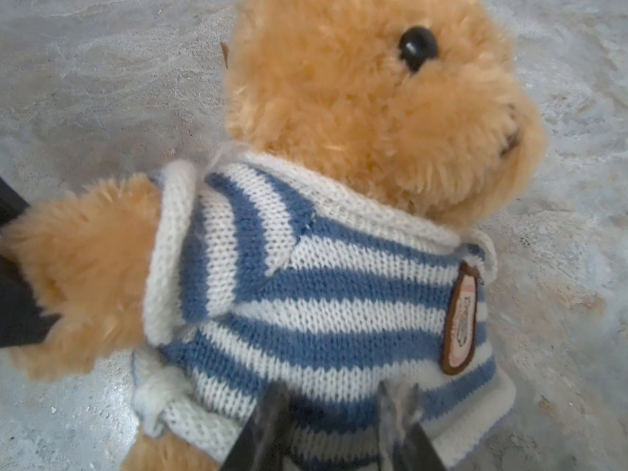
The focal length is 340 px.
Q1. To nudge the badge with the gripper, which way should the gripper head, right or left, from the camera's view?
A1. right

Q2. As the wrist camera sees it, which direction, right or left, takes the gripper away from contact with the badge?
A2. left

